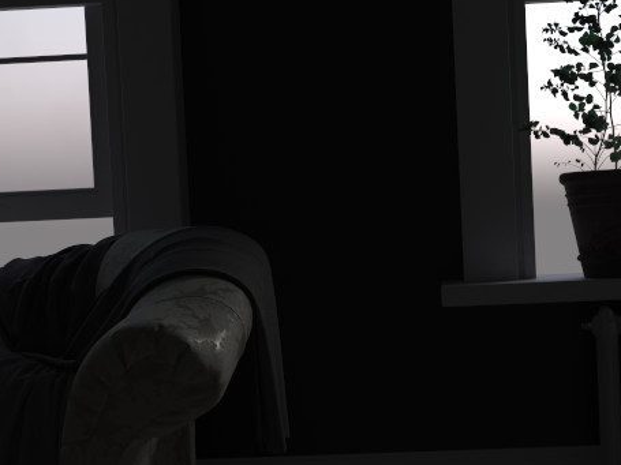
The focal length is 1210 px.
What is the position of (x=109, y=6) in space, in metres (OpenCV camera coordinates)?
(-0.67, -0.76, 4.13)

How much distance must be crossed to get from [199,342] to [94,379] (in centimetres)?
23

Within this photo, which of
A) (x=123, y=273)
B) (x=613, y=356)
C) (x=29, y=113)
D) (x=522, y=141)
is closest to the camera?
(x=123, y=273)

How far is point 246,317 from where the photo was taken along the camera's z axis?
277cm

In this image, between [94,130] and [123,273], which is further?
[94,130]

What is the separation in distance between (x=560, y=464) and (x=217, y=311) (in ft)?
6.03

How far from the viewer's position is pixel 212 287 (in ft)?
9.14

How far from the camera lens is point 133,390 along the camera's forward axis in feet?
8.29

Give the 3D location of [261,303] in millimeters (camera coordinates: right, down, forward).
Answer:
(-116, 170, 2895)

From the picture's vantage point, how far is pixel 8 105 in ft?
14.0

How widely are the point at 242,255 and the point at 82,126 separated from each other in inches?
55.7

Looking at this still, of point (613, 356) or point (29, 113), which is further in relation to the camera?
point (29, 113)

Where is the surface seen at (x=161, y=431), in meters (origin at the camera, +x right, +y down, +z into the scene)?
(-0.31, 0.41, 2.53)

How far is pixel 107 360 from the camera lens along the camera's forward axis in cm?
253

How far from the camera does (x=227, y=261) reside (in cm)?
293

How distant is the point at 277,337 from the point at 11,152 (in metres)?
1.52

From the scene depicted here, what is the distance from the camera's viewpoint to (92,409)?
8.37 feet

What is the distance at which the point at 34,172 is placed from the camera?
4.25m

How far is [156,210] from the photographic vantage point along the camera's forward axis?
13.4 ft

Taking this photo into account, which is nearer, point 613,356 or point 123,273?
point 123,273

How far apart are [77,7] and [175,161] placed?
65 centimetres

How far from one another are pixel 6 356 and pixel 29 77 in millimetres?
1256

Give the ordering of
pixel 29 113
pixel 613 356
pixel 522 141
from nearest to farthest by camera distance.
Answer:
pixel 613 356
pixel 522 141
pixel 29 113
